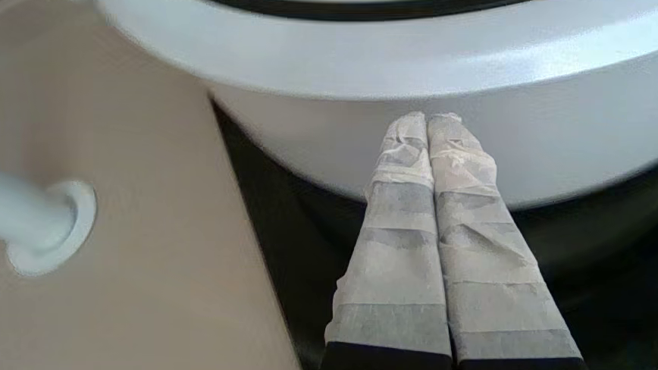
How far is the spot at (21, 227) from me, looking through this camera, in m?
0.281 m
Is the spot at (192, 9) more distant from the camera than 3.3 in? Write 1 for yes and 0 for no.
1
